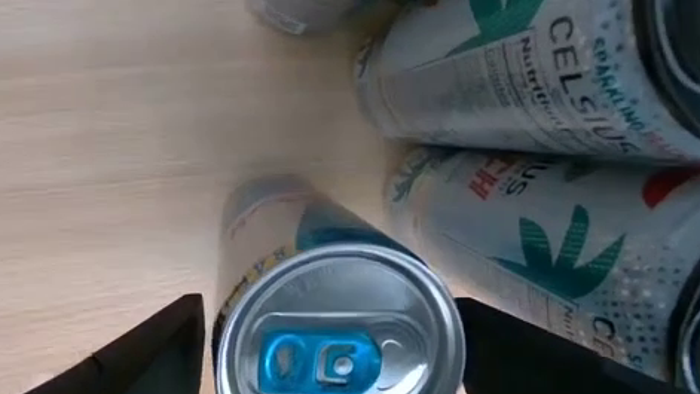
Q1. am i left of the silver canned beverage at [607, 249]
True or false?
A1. true

